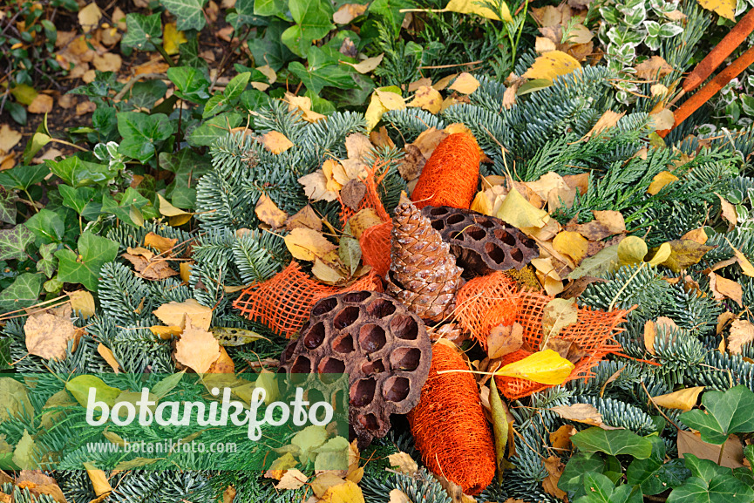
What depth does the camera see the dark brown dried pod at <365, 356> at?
I'd say 0.509m.
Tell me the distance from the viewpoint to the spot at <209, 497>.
0.537m, roughly.
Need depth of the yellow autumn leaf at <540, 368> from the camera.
It's 0.545m away.
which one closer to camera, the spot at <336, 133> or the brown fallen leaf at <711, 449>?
The closer one is the brown fallen leaf at <711, 449>.
